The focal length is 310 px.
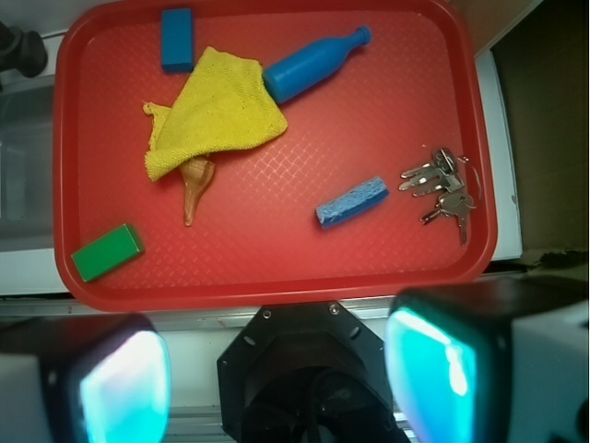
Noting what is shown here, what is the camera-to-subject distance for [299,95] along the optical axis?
291 mm

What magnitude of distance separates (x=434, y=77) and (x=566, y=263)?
21.9cm

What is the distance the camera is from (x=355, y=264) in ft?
0.932

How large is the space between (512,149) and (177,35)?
355 mm

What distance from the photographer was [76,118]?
0.282 m

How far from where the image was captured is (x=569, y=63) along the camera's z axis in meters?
0.218

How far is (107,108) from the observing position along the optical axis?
0.936ft

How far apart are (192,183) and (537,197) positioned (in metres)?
0.323

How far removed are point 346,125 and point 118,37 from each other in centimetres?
24.6

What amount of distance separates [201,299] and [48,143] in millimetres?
217

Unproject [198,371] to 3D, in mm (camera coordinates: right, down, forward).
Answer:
(-75, 134, 275)

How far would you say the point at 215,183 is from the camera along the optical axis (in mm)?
284

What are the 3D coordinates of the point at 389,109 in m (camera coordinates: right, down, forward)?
(0.107, -0.114, 0.294)

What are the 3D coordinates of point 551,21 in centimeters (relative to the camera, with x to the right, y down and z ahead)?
(23.6, -17.8, 22.5)

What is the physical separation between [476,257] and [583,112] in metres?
0.150

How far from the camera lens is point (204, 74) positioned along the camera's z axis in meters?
0.281

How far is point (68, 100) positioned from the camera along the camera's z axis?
27.7 cm

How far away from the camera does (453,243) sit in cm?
28.8
